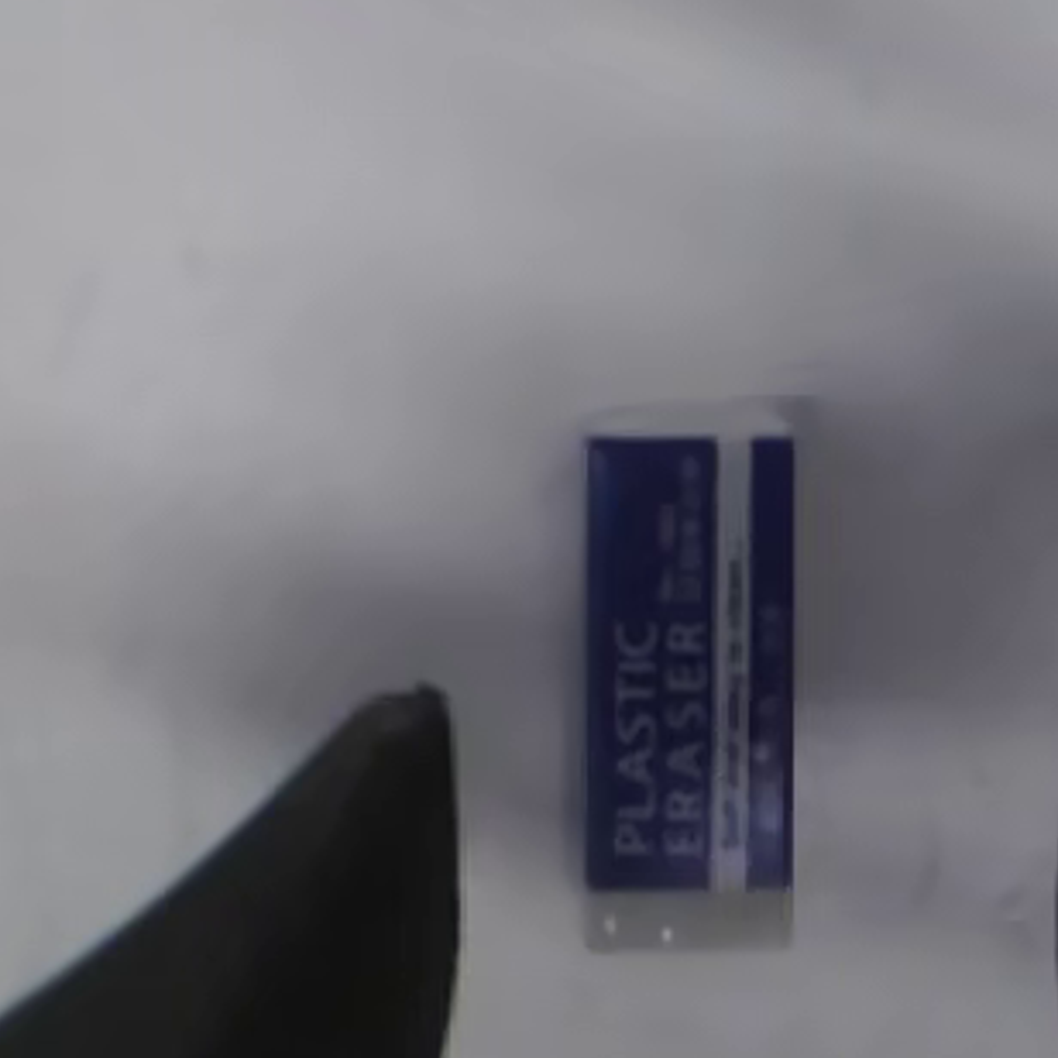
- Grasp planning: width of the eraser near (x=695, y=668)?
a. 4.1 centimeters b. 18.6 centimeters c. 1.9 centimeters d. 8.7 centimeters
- c.
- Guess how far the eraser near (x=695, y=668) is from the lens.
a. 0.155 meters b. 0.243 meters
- a.
